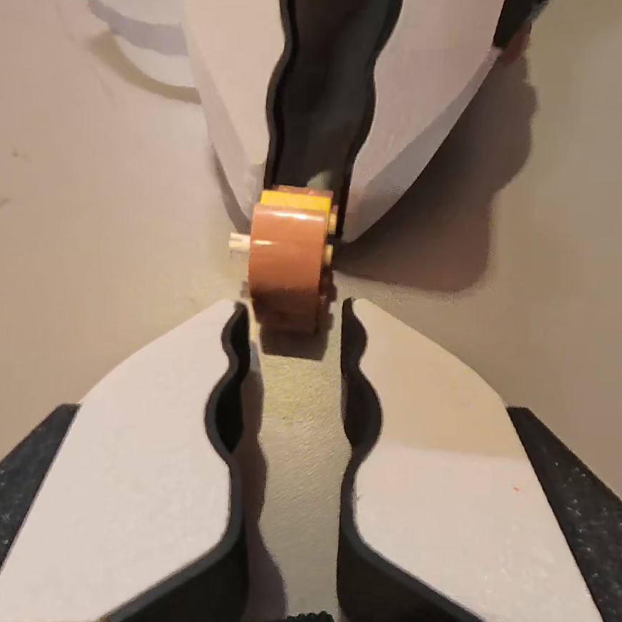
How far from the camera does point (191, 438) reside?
85 mm

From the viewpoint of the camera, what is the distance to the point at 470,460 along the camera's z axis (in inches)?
3.24

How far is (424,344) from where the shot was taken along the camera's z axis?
0.109 meters

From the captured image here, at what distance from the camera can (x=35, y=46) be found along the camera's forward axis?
0.623 ft

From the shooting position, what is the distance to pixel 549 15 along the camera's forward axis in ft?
0.654

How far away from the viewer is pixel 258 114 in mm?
137

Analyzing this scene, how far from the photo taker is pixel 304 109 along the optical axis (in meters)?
0.183
